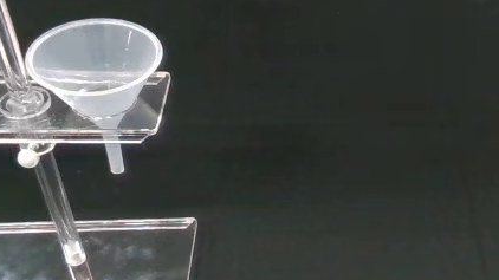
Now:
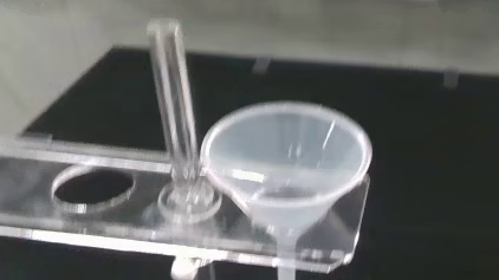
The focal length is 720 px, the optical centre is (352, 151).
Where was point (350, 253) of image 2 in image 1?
[156, 127]
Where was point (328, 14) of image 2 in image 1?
out of view
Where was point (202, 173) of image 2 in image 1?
[32, 80]
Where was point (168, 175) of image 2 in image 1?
[4, 85]
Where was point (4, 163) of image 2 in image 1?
out of view
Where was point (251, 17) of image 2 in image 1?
out of view
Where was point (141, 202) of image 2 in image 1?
out of view
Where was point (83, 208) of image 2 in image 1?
out of view
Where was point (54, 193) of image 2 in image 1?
out of view
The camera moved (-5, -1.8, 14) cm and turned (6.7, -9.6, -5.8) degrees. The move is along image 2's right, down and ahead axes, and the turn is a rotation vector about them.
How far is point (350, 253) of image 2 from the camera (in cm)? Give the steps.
Same point in image 1: (156, 127)
Lens distortion: small
Without the rotation = (156, 127) rotated by (-6.7, 9.6, 5.8) degrees = (280, 198)
Parallax in x = 280 - 350 = -70 px
Pixels from centre = 280 - 352 = -72 px
Depth = (focal length * move right - pixels from centre * move ahead) / parallax = (720 * (-5) - (-72) * 14) / (-70) = (-3600 - (-1008)) / (-70) = -2592 / (-70) = 37.0 cm
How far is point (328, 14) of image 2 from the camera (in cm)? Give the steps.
Same point in image 1: out of view, so can't triangulate
Depth ~ 126.9 cm
